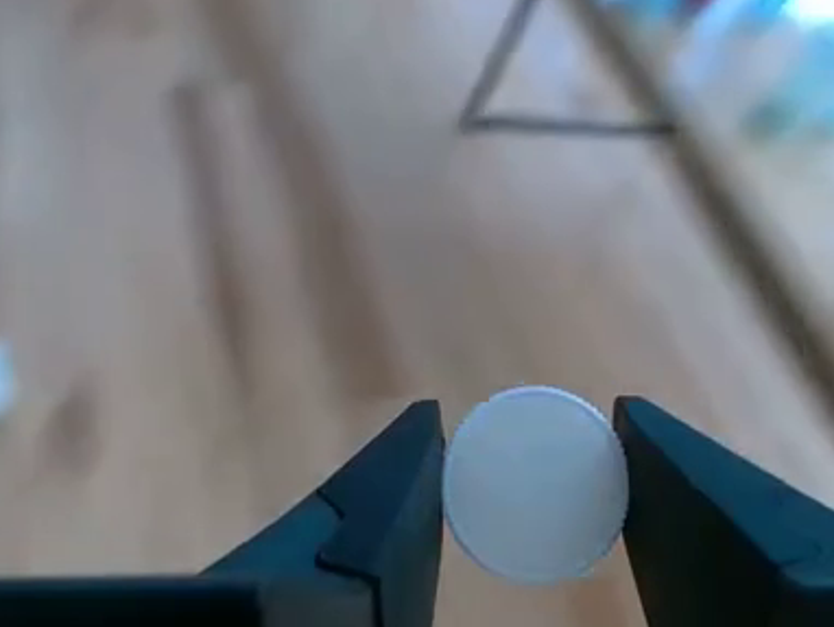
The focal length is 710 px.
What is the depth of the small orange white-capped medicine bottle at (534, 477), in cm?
9.0
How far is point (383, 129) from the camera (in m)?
0.48
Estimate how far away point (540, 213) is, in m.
0.50
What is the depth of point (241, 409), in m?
0.33
